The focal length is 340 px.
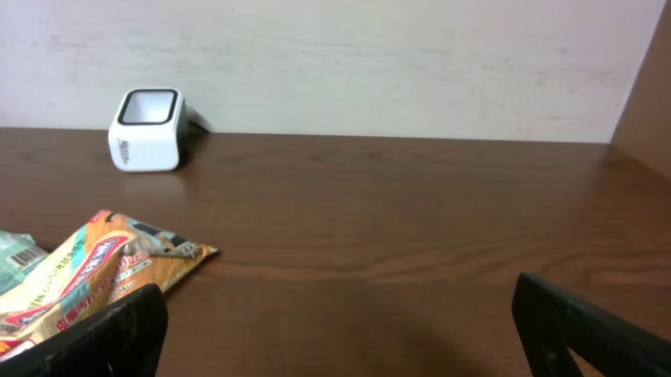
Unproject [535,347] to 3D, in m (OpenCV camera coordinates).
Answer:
(0.051, 0.040, 0.085)

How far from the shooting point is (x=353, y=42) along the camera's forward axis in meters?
0.521

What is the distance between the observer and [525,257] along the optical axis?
1.146 feet

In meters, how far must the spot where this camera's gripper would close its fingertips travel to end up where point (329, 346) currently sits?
0.184

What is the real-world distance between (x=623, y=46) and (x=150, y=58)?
739 mm

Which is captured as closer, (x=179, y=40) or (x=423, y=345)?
(x=423, y=345)

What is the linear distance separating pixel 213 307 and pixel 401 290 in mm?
164

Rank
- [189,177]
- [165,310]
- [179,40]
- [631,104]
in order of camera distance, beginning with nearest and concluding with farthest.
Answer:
[165,310] < [189,177] < [179,40] < [631,104]

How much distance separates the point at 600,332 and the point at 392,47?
0.522 metres

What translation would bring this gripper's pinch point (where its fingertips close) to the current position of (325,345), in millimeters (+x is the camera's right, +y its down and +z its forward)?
(-5, 86, 164)

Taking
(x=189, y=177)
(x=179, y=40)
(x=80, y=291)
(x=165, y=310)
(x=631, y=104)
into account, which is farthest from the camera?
(x=631, y=104)

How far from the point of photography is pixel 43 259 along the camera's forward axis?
29.5 cm

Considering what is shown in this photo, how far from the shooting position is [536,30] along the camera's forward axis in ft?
1.680

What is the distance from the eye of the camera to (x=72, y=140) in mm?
552

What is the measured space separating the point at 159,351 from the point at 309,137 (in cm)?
51.6

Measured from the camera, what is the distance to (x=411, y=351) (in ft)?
0.841

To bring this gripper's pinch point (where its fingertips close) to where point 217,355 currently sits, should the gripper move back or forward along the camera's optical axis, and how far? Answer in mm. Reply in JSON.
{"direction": "forward", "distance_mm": 154}

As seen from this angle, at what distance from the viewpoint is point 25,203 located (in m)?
0.403

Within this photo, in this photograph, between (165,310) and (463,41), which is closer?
(165,310)

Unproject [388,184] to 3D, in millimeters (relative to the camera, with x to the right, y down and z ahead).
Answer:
(76, -3, 463)

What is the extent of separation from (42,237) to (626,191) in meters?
0.724

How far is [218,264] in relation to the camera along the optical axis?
0.328 metres

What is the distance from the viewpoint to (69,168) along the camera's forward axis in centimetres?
47.6

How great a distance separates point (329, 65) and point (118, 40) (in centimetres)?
32.7

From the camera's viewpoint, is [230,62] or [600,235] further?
[230,62]

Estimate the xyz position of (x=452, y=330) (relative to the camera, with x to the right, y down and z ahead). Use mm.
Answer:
(97, 116, 272)

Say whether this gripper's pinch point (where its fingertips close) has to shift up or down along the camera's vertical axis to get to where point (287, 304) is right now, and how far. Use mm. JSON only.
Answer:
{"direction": "down", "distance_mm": 65}
